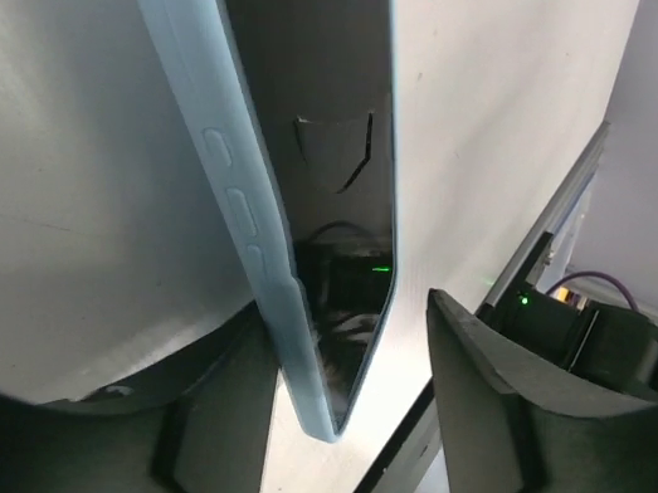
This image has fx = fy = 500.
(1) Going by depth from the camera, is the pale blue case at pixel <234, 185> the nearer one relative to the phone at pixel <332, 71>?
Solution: yep
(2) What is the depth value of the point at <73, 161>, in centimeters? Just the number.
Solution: 9.3
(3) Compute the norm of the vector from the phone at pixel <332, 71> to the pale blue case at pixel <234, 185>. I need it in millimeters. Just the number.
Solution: 42
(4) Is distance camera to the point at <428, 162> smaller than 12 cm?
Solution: nope
